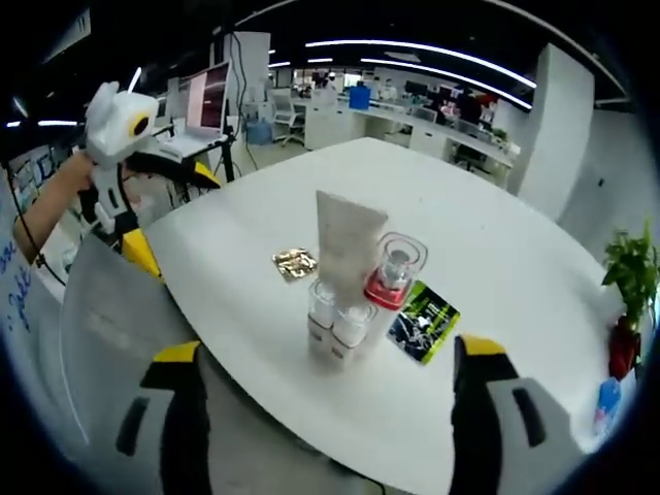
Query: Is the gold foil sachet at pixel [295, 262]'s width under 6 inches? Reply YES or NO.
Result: YES
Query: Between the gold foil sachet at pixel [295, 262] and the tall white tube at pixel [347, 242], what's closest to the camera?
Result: the tall white tube
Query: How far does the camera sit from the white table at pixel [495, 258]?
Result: 15.7 inches
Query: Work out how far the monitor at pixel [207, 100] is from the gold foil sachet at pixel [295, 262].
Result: 23.8 inches
